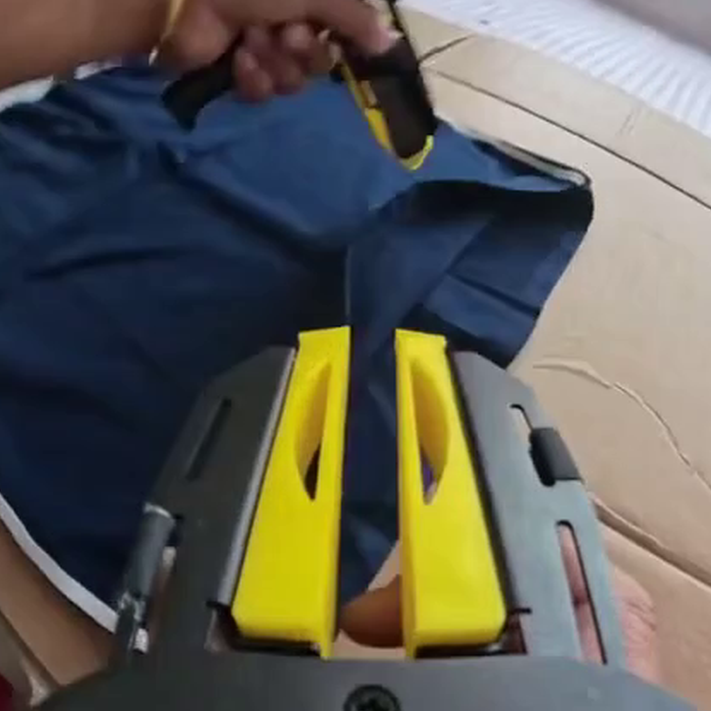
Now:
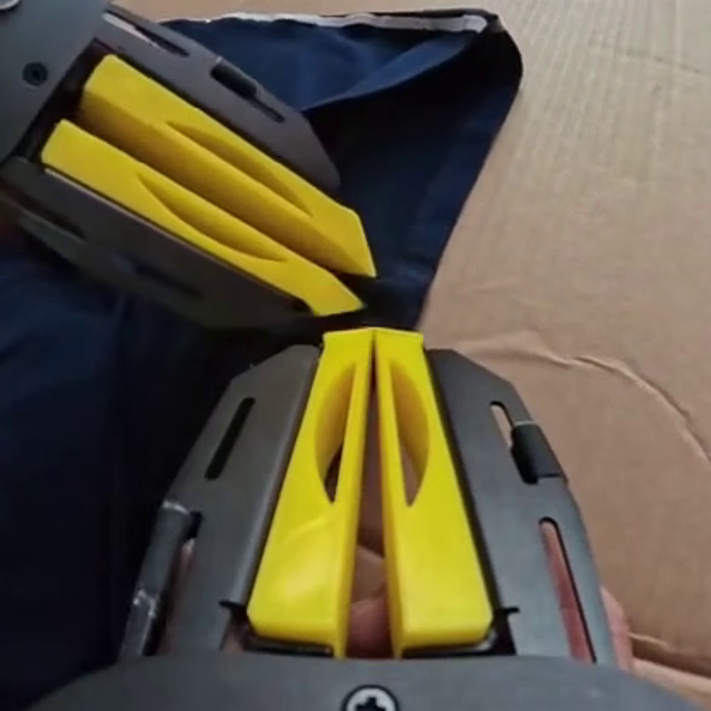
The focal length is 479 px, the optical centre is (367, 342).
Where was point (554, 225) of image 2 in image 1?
[601, 311]
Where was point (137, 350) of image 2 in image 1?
[321, 290]
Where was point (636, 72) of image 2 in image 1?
[652, 243]
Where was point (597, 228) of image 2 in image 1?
[624, 320]
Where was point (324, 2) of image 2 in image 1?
[454, 111]
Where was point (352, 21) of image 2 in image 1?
[480, 137]
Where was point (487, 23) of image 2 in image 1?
[584, 181]
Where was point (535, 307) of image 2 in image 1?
[591, 349]
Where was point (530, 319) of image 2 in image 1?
[588, 354]
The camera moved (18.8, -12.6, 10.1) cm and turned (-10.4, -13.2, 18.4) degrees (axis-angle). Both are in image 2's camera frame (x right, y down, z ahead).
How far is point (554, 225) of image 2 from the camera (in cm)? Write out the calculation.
In image 1: (601, 311)
Lens distortion: too large to triangulate
Estimated depth: about 27.4 cm
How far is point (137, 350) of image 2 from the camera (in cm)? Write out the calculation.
In image 1: (321, 290)
Lens distortion: too large to triangulate
Estimated depth: about 30.9 cm
